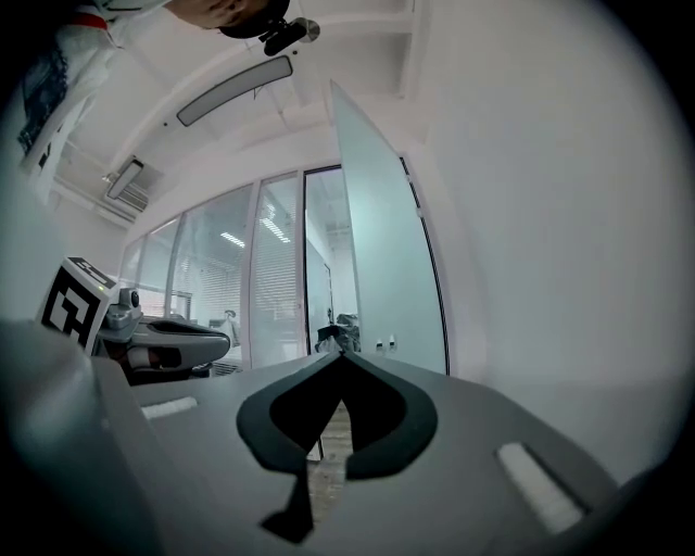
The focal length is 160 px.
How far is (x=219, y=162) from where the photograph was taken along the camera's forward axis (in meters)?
1.446

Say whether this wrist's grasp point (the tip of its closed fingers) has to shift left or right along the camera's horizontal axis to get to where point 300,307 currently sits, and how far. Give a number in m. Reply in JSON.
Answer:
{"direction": "left", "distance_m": 0.282}

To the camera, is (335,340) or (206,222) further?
(335,340)

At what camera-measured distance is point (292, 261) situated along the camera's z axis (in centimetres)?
106.5

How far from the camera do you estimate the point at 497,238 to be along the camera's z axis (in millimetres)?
674

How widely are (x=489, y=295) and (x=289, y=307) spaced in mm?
1230

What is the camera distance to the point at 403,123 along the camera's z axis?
127.6cm

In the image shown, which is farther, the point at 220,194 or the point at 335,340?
the point at 335,340

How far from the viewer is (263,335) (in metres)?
0.968

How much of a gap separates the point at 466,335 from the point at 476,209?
760 millimetres

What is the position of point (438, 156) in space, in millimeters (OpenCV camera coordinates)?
(741, -936, 1065)

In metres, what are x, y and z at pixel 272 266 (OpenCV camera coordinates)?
(-0.515, -0.040, 1.072)

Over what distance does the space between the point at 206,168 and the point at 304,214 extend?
170.4cm

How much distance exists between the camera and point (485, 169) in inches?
25.27

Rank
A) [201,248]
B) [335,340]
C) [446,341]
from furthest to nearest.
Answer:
[335,340] > [201,248] > [446,341]

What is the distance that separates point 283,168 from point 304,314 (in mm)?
1253

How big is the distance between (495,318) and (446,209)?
78.1cm

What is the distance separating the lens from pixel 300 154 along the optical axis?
4.231ft

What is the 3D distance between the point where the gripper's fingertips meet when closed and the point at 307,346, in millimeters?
944

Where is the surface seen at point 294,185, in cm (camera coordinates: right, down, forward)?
(-42.6, -71.7, 122.2)

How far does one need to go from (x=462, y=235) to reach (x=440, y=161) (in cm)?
64.3

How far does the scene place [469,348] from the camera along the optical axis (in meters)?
0.799

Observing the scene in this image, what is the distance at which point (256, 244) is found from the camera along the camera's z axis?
112.3 cm

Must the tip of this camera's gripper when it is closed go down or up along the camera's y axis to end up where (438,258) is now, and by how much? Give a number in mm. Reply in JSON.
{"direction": "up", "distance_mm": 137}

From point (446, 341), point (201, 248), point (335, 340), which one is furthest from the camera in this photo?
point (335, 340)

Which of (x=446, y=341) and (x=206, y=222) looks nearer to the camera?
(x=446, y=341)

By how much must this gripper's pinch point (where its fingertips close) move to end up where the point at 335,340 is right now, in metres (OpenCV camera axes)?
(-0.135, 0.773, 1.789)
